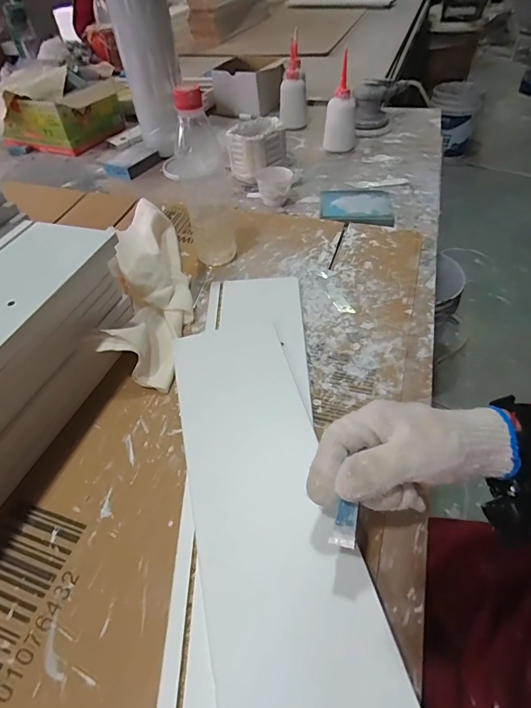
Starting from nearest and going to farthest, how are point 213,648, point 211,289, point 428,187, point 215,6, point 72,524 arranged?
1. point 213,648
2. point 72,524
3. point 211,289
4. point 428,187
5. point 215,6

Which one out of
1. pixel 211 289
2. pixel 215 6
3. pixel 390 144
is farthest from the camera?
pixel 215 6

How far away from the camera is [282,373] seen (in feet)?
1.404

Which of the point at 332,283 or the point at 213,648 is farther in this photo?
the point at 332,283

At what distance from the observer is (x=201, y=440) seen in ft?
1.224

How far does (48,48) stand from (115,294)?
1259mm

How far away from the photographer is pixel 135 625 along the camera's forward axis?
11.65 inches

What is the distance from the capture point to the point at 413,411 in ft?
0.926

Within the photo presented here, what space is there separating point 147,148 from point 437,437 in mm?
876

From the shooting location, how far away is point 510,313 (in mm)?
1622

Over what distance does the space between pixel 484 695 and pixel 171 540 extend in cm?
27.7

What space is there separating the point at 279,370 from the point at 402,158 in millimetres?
610

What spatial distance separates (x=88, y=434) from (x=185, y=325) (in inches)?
6.80

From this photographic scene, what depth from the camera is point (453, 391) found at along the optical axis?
1374 mm

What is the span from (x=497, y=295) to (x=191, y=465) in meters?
1.724

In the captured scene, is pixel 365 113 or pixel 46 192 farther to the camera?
pixel 365 113

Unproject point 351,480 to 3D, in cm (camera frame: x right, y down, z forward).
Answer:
(5.4, 7.9, 24.8)

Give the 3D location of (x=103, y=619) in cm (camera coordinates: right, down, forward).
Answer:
(-12.3, 20.1, 30.0)

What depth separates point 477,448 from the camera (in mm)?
270

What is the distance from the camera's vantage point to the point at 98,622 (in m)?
0.299

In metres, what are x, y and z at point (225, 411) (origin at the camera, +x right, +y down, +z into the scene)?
(-0.040, 0.058, 0.400)

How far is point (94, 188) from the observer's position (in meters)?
0.802
